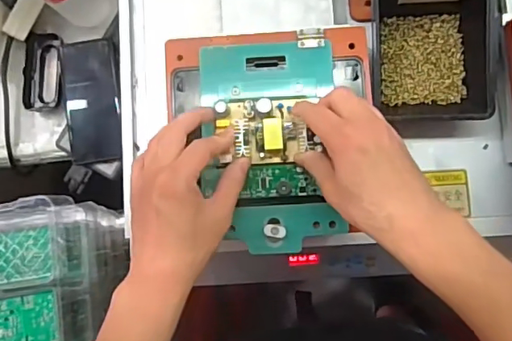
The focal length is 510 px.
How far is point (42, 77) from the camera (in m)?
0.697
